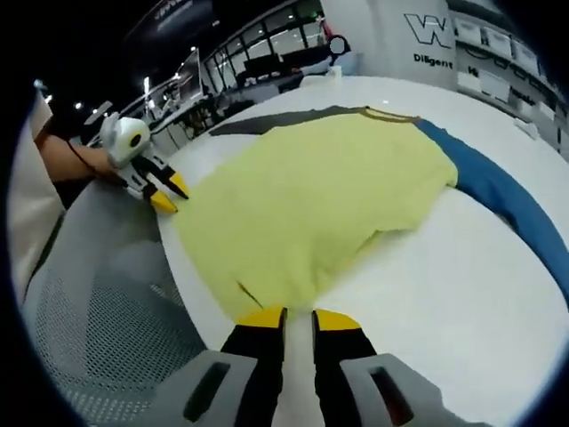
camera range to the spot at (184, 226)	22.6 centimeters.
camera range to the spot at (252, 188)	23.3 centimeters.
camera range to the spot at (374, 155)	21.7 centimeters.
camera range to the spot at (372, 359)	5.3 centimeters.
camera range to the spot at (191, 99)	61.7 centimeters.
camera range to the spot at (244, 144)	36.1 centimeters.
